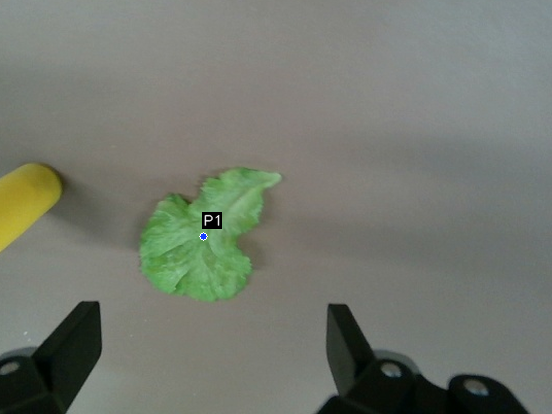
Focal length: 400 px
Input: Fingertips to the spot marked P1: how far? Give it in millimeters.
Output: 223 mm
